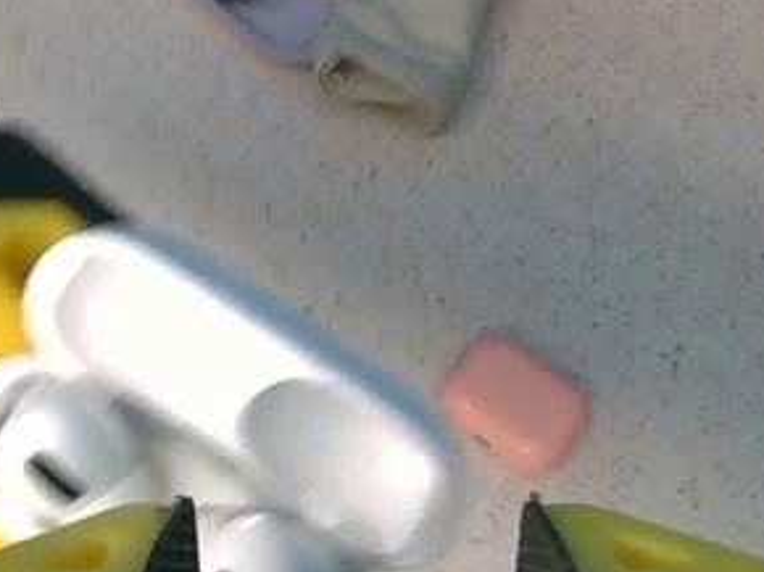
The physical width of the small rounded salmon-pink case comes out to 6.0 cm.
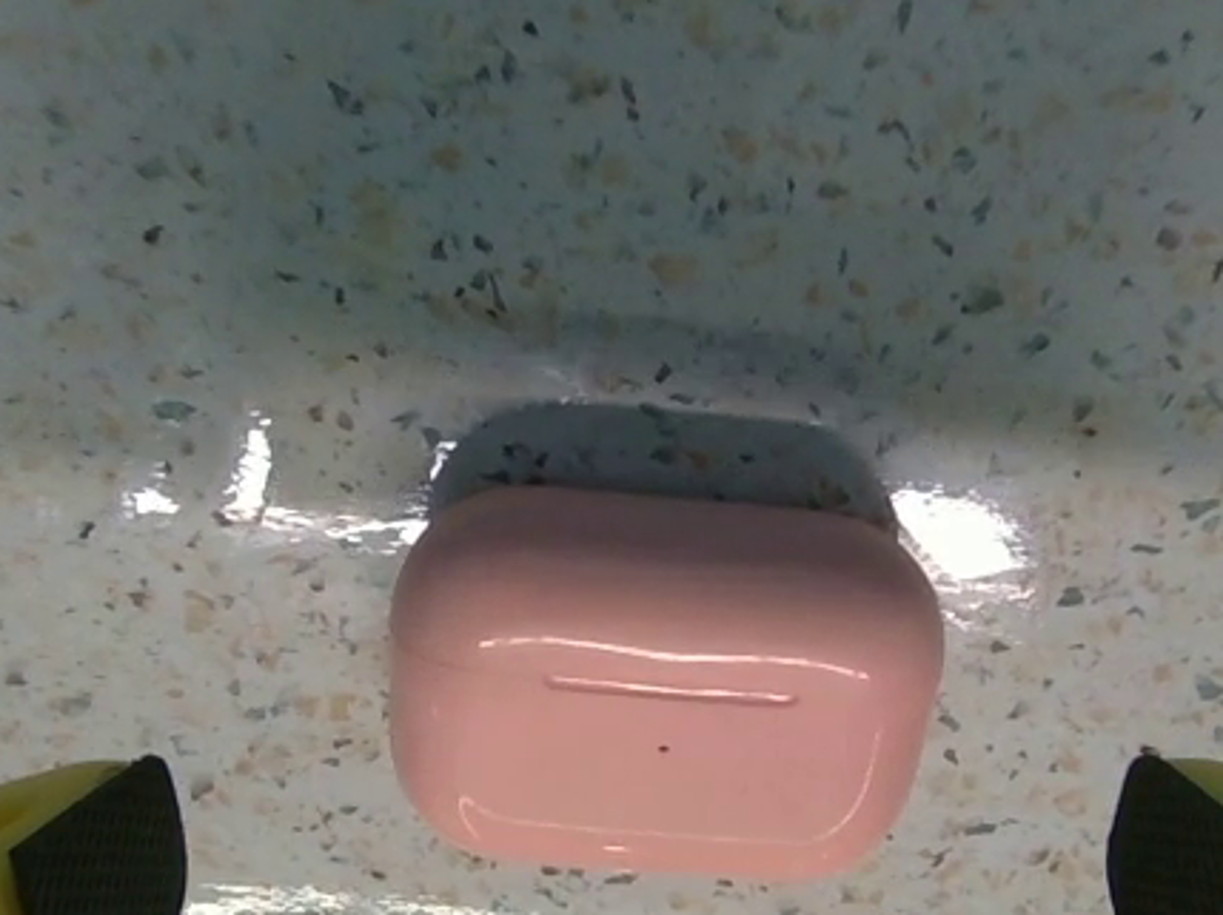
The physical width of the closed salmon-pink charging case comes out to 5.7 cm.
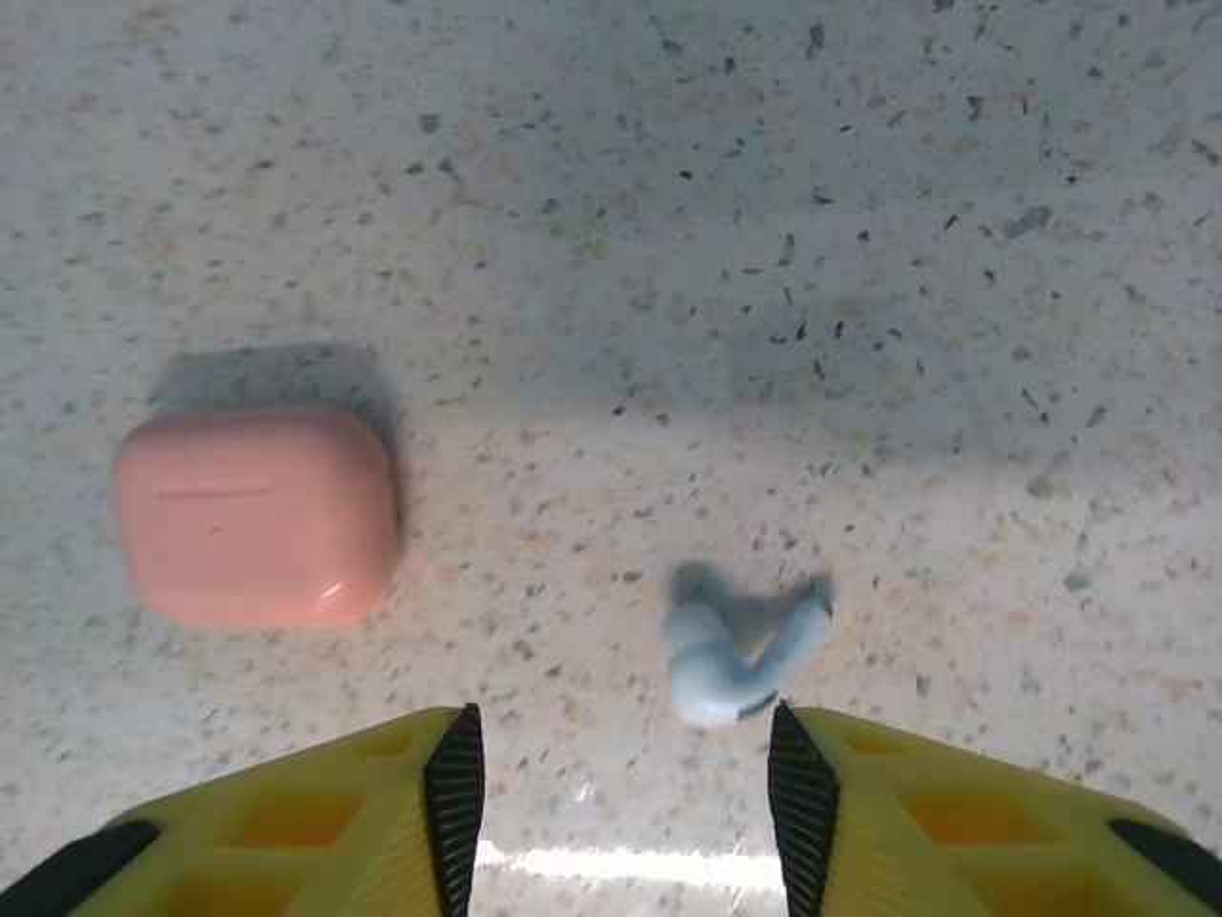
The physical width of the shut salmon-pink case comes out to 5.7 cm.
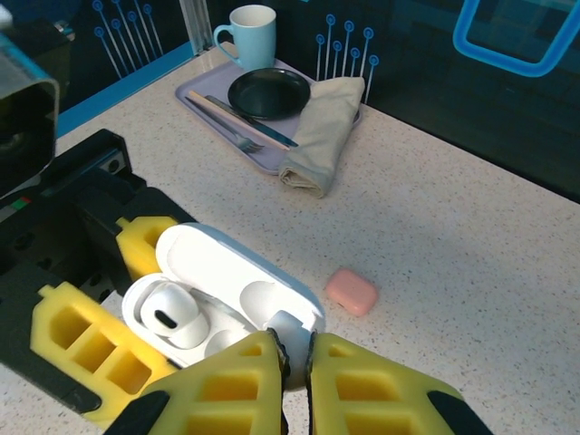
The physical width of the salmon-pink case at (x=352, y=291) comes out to 6.1 cm.
